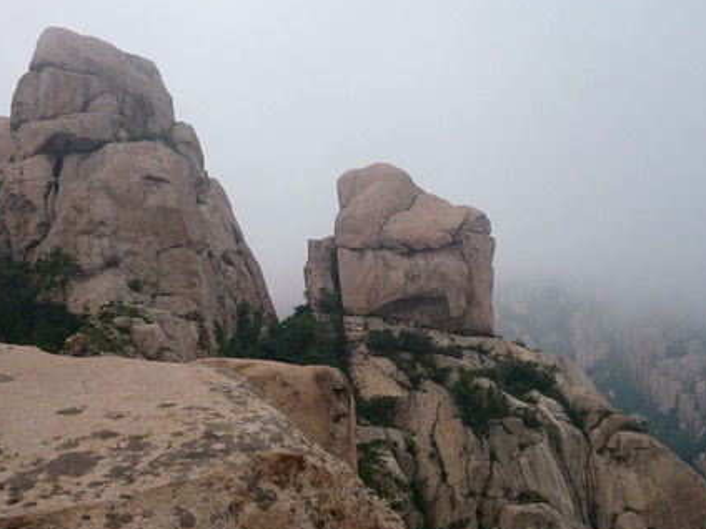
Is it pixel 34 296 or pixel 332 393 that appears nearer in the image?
pixel 332 393

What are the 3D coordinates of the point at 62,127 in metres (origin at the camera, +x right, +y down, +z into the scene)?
(-19.75, -9.33, 42.07)

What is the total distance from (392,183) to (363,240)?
262 inches

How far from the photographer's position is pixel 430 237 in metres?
46.3

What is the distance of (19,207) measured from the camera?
3917cm

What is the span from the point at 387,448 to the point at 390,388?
17.3 feet

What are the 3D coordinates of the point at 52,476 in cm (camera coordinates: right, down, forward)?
(-241, 171, 495)

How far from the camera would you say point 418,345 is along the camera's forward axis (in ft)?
131

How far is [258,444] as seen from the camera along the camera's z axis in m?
5.47

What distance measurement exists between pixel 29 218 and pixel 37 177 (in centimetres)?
313

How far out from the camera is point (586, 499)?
32796 millimetres

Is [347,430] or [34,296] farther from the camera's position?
[34,296]

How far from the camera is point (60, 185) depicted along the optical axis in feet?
131

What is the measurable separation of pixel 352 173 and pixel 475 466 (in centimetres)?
3028

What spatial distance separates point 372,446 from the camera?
3012cm

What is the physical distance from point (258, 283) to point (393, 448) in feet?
57.2

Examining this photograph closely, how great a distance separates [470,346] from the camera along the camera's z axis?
42672 millimetres

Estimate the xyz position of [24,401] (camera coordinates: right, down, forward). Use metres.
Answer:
(-3.32, 1.39, 6.24)

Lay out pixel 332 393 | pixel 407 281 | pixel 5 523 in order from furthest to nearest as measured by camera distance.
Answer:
pixel 407 281, pixel 332 393, pixel 5 523

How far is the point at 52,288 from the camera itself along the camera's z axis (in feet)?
113

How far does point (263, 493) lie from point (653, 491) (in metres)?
33.4

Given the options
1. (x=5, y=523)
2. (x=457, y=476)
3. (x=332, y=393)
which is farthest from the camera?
(x=457, y=476)

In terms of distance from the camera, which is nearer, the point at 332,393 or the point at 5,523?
the point at 5,523
